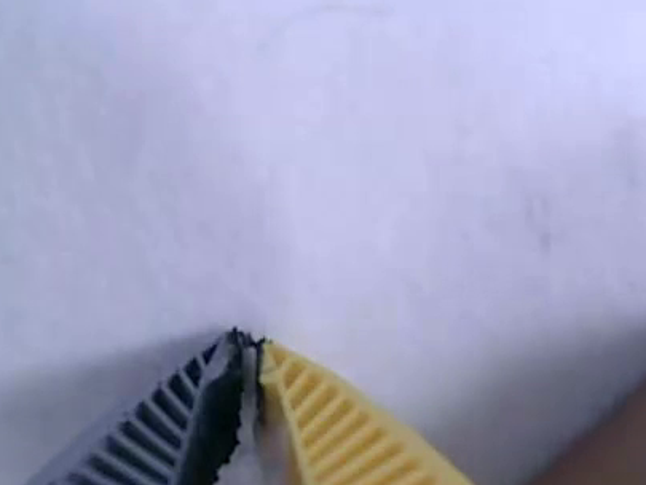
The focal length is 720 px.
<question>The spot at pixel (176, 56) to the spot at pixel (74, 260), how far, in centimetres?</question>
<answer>4.3 cm</answer>
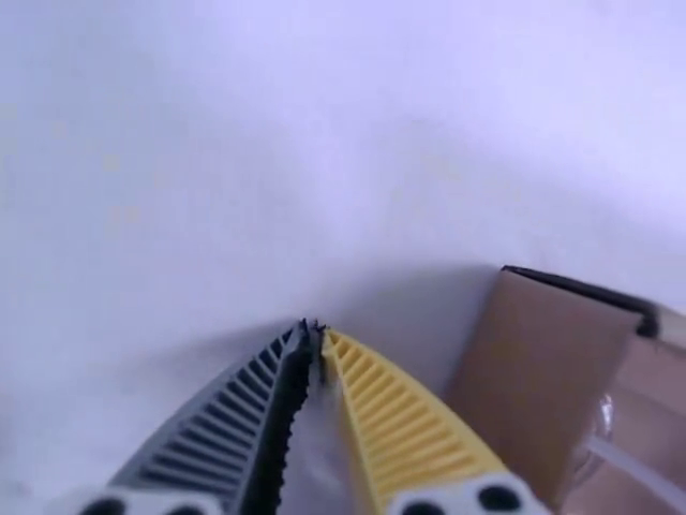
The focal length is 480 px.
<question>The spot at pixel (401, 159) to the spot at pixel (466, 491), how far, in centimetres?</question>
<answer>9.4 cm</answer>
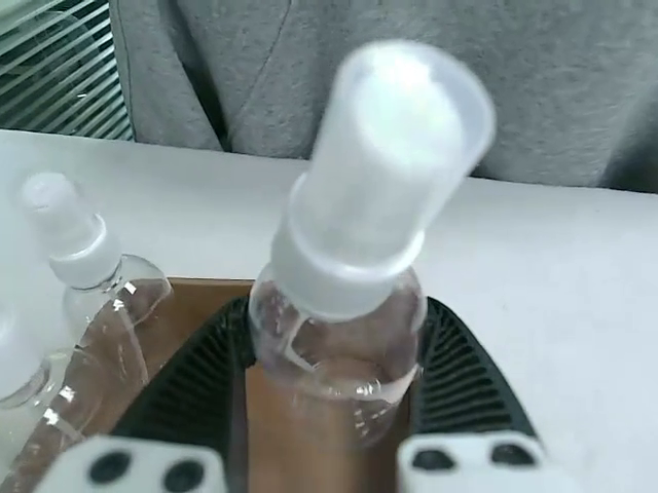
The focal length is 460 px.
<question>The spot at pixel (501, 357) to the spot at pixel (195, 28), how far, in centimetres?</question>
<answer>30.2 cm</answer>
